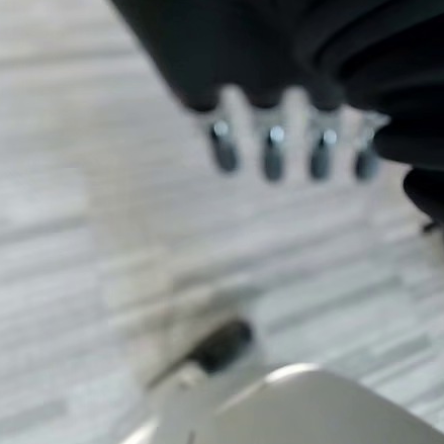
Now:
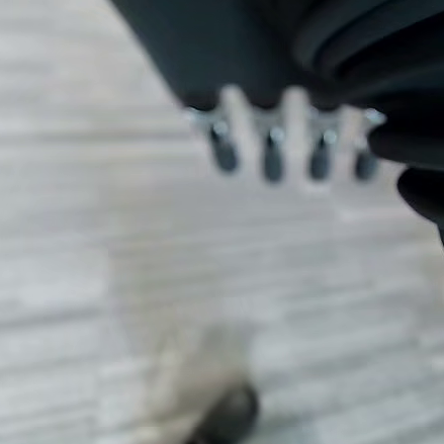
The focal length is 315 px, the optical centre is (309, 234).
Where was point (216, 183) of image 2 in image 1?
[170, 96]
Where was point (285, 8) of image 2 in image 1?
on the gripper
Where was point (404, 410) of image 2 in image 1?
[357, 272]
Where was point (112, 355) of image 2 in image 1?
[105, 253]
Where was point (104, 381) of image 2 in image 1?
[103, 273]
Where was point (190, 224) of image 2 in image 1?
[151, 137]
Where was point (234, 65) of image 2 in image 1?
on the gripper
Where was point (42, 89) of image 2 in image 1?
out of view
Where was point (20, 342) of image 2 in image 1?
[20, 250]
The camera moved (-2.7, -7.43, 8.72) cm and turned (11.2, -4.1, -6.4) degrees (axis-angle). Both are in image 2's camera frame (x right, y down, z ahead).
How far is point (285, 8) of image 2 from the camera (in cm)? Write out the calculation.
Match in image 1: it moves with the camera, so can't triangulate
Depth ~ 7.8 cm
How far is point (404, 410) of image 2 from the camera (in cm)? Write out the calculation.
Match in image 1: (357, 272)
Lens distortion: small
Without the rotation = (357, 272) rotated by (-11.2, 4.1, 6.4) degrees = (375, 345)
Parallax in y = 345 - 410 = -65 px
Pixels from centre = 345 - 234 = 111 px
Depth = (focal length * move down - pixels from centre * move ahead) / parallax = (315 * (-7.43) - 111 * 8.72) / (-65) = (-2340.45 - 967.92) / (-65) = -3308.37 / (-65) = 50.9 cm
